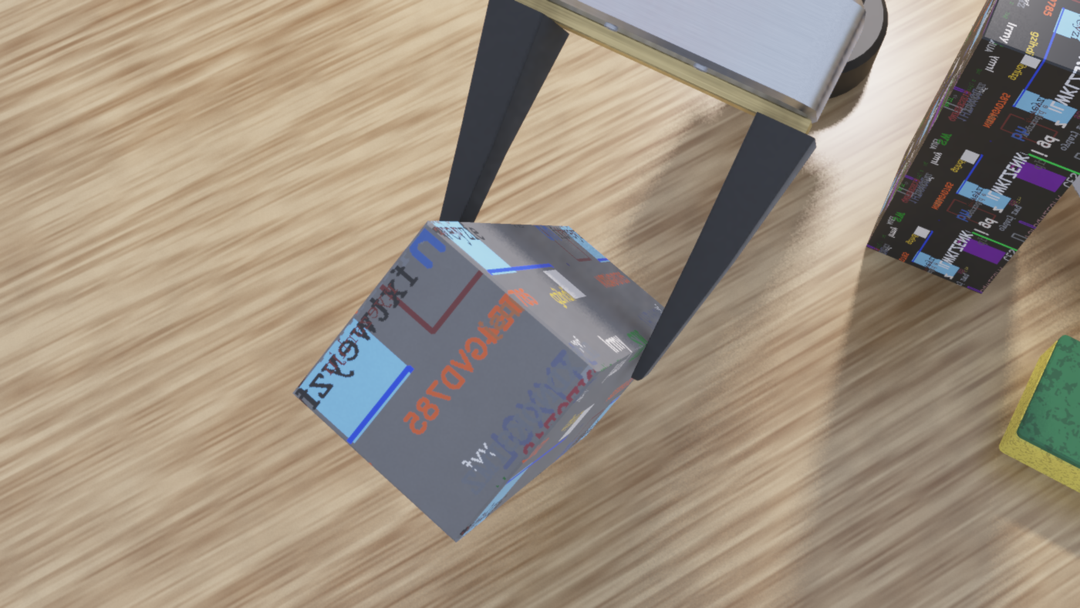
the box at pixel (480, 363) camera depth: 0.358 metres
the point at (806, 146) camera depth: 0.411 metres
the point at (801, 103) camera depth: 0.405 metres
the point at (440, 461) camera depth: 0.362 metres
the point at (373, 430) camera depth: 0.366 metres
